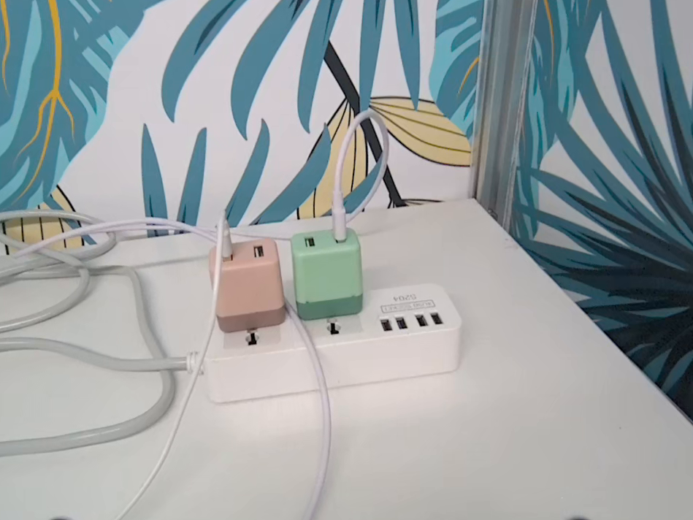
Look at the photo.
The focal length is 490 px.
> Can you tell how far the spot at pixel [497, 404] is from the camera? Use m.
0.291 m.
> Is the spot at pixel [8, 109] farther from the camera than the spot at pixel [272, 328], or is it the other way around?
The spot at pixel [8, 109].
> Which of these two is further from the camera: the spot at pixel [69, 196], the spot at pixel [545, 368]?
The spot at pixel [69, 196].
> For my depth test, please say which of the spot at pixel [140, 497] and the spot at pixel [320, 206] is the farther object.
The spot at pixel [320, 206].
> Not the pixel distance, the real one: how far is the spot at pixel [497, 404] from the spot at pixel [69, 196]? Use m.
0.429 m.
